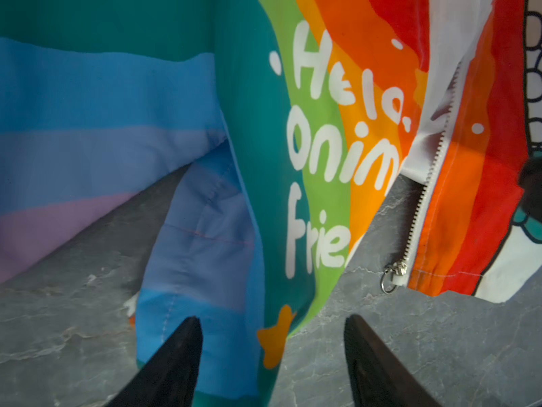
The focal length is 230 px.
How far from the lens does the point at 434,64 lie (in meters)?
0.144

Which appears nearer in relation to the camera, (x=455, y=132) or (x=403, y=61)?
(x=403, y=61)

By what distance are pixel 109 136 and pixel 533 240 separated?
0.320m

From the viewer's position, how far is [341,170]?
0.119 meters

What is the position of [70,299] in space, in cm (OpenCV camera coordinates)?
(-10.8, 4.8, 12.2)

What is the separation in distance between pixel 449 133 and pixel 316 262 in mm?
153

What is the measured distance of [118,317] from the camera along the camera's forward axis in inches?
5.16

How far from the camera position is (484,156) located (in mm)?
182

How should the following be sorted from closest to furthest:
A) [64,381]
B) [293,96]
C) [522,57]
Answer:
[293,96] → [64,381] → [522,57]

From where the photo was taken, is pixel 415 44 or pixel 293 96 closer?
pixel 293 96

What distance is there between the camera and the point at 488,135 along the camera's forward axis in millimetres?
181

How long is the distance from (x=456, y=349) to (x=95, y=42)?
0.396 meters

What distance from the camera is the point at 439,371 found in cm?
25.0

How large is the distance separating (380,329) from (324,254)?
5.45 inches

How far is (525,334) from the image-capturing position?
0.315 m

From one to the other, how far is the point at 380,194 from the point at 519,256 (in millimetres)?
175

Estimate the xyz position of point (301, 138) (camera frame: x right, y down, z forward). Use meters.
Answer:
(0.014, -0.028, 0.105)

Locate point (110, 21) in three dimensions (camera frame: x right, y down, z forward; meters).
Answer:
(-0.076, -0.081, 0.106)

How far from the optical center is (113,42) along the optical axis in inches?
4.25

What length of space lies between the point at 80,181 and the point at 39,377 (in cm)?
10.1

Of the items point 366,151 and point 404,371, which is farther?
point 366,151

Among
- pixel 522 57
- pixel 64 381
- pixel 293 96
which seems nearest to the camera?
pixel 293 96

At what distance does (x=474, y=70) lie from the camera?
0.569 feet
